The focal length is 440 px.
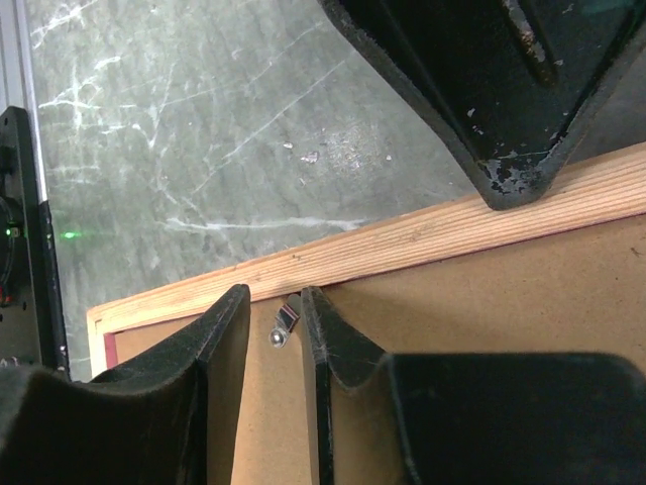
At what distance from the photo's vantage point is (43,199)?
29.3 centimetres

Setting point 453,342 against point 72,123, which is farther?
point 72,123

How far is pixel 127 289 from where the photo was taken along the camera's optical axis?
238 mm

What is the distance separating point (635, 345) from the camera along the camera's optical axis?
111 mm

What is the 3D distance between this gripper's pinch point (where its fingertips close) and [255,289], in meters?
0.027

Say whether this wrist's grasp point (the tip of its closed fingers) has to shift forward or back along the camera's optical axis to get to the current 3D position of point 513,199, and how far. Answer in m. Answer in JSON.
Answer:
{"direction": "back", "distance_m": 0.037}

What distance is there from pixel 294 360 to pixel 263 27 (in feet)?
0.465

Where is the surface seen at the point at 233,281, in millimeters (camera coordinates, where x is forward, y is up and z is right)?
(179, -16, -37)

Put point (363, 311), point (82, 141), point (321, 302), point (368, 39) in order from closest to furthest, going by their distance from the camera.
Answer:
1. point (368, 39)
2. point (321, 302)
3. point (363, 311)
4. point (82, 141)

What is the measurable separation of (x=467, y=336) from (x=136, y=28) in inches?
9.37

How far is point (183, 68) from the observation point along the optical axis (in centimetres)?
21.8

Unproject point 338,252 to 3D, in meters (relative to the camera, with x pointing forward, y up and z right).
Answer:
(0.152, -0.003, 0.005)

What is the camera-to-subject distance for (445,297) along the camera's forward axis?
13.6 centimetres

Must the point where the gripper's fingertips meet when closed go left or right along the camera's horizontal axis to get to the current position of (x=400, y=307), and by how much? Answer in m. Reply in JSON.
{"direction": "right", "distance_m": 0.041}

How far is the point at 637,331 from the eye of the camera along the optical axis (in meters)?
0.110

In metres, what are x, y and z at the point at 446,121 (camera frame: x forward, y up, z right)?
(0.097, 0.026, 0.027)

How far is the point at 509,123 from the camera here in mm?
96

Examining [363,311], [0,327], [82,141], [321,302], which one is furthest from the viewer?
[0,327]

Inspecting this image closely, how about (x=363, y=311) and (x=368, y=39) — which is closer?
(x=368, y=39)

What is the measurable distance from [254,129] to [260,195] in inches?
1.17

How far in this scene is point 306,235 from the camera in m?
0.174

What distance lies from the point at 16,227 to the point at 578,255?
0.323 m

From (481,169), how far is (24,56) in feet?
1.203

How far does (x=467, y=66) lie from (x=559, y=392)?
0.237 ft

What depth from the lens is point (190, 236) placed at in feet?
0.694

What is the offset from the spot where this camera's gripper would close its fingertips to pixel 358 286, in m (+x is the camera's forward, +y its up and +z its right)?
(0.003, 0.003, 0.028)

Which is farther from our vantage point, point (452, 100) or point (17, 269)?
point (17, 269)
